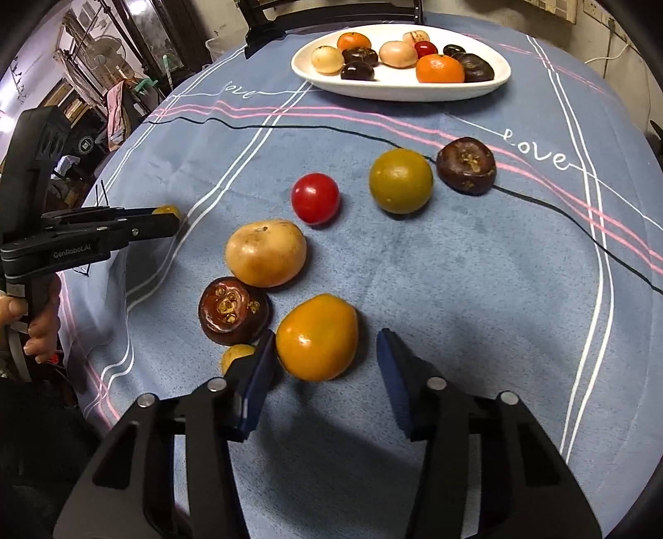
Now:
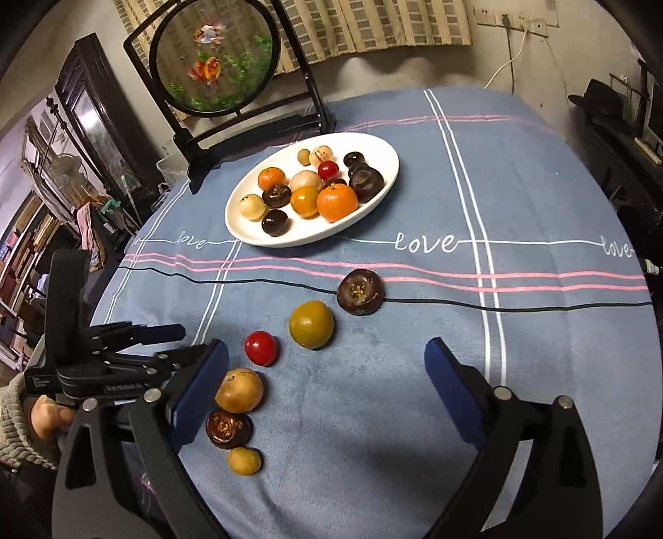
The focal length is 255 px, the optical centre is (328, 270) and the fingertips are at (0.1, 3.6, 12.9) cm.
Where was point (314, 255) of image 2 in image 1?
[403, 117]
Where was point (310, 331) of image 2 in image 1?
[401, 185]
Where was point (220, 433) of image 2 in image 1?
[220, 316]
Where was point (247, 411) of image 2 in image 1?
[271, 286]
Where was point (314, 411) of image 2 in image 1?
[385, 306]
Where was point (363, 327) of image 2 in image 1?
[466, 207]
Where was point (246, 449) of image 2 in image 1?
[253, 347]
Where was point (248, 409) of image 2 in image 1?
[275, 283]
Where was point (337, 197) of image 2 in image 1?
[444, 65]
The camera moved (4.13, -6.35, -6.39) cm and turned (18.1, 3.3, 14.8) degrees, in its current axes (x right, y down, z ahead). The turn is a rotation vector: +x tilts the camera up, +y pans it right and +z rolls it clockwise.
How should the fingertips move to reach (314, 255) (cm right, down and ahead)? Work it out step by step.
Match in image 1: (403, 117)
Lens distortion: too large to triangulate
Depth by eye ≈ 28.8 cm
Right of the camera = (x - centre x) * depth / focal length = (314 - 328) * 28.8 / 255 = -1.6 cm
Down from the camera = (y - centre y) * depth / focal length = (255 - 270) * 28.8 / 255 = -1.7 cm
From the fingertips = (right, down, depth) - fingertips = (-1.6, -1.7, 28.8) - (0.1, 3.6, 12.9) = (-1.7, -5.3, 15.9) cm
Would the fingertips close on that exact spot? no
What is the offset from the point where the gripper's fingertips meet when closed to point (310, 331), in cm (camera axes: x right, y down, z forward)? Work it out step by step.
Match in image 1: (401, 185)
Lens distortion: too large to triangulate
Depth by eye ≈ 20.3 cm
Right of the camera = (x - centre x) * depth / focal length = (310 - 328) * 20.3 / 255 = -1.4 cm
Down from the camera = (y - centre y) * depth / focal length = (331 - 270) * 20.3 / 255 = 4.9 cm
From the fingertips = (right, down, depth) - fingertips = (-1.4, 4.9, 20.3) - (0.1, 3.6, 12.9) = (-1.5, 1.3, 7.4) cm
Would the fingertips close on that exact spot? no
